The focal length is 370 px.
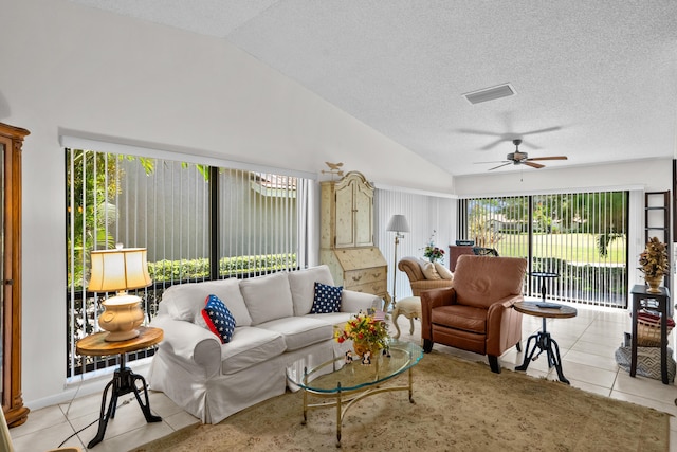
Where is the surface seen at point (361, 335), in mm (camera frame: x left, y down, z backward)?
(-158, 759, -2574)

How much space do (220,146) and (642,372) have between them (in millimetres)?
4661

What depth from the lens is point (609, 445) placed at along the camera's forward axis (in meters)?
2.33

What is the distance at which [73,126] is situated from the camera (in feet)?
9.93

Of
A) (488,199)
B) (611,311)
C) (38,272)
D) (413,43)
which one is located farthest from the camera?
(488,199)

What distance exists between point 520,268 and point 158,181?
3832mm

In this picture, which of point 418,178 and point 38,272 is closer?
point 38,272

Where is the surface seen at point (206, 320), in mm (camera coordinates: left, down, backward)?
(1030, 736, -2891)

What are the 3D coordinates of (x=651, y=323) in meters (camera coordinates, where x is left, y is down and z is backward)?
(-2.95, 0.92, -3.48)

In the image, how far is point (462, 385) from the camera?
10.4 feet

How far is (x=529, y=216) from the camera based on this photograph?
283 inches

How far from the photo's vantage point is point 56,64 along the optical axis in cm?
293

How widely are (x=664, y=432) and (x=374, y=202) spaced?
426 cm

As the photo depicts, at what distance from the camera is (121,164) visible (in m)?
3.32

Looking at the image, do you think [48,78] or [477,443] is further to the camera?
[48,78]

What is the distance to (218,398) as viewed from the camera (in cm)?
262

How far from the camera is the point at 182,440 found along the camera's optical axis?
2.38m

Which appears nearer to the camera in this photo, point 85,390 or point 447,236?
point 85,390

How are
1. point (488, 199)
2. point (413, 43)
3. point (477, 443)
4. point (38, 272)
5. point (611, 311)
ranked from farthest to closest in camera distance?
point (488, 199)
point (611, 311)
point (413, 43)
point (38, 272)
point (477, 443)

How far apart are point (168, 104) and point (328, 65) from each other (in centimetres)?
175

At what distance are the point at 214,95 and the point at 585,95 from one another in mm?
3984

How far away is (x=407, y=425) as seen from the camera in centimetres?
255

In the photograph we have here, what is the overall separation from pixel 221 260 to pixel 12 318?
1.84m
